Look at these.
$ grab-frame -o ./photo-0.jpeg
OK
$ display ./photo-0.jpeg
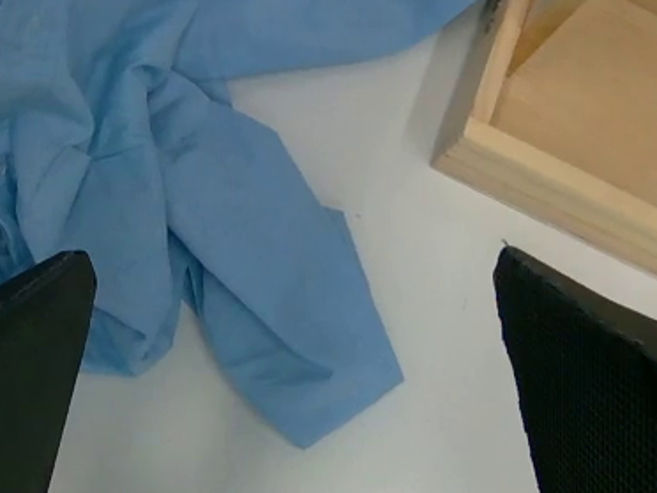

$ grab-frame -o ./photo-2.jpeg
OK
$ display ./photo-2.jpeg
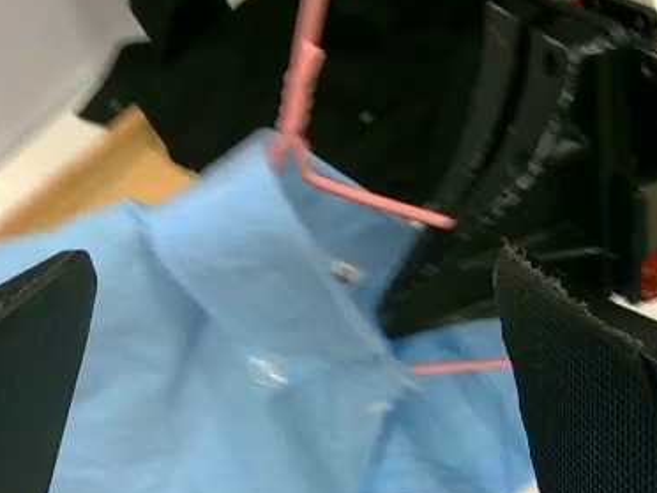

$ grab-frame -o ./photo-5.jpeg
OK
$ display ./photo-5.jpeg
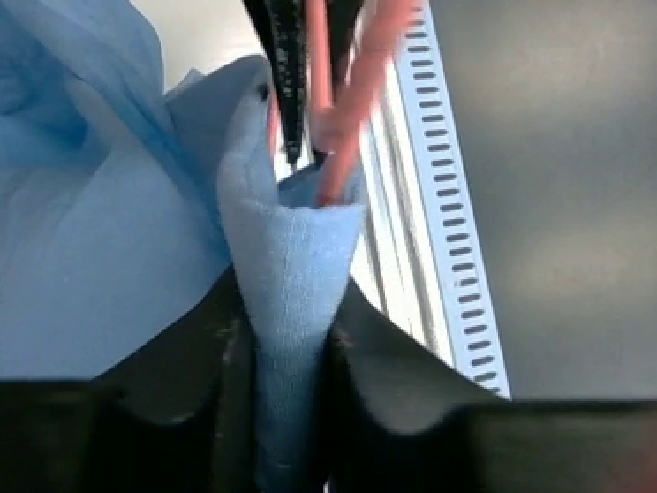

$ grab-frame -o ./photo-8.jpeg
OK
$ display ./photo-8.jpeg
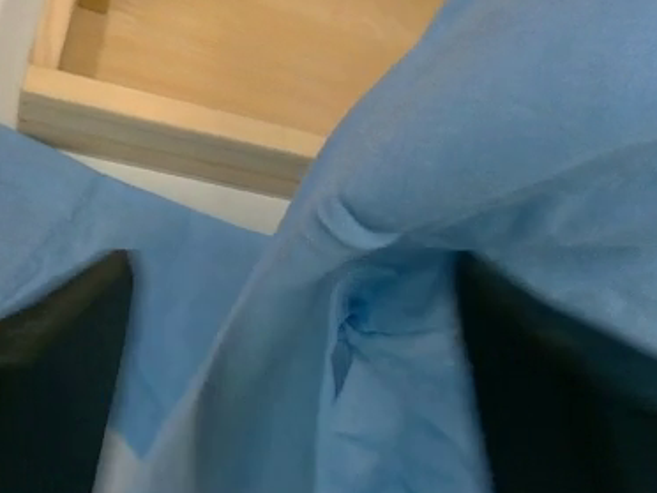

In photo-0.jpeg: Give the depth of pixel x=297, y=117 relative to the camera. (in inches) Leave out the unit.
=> 17.6
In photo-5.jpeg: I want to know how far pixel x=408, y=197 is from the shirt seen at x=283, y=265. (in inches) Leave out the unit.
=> 15.9
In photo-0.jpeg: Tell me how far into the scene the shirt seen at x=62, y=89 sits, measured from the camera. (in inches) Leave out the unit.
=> 11.8
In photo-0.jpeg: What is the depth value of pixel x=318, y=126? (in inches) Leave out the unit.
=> 17.7
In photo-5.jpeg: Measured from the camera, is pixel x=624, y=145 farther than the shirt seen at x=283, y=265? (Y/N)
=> Y
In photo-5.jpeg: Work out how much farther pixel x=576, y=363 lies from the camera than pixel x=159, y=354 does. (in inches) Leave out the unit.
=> 17.3
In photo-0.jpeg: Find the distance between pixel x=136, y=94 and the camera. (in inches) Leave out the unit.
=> 13.4
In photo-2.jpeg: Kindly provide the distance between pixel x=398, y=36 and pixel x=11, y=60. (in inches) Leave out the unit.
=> 17.2
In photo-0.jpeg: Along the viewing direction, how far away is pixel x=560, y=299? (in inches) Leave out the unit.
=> 4.6
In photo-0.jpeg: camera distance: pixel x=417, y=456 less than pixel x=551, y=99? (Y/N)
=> Y
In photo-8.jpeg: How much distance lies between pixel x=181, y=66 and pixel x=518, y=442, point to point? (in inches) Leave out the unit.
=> 13.5
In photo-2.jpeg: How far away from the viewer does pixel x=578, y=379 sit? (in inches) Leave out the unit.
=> 4.3
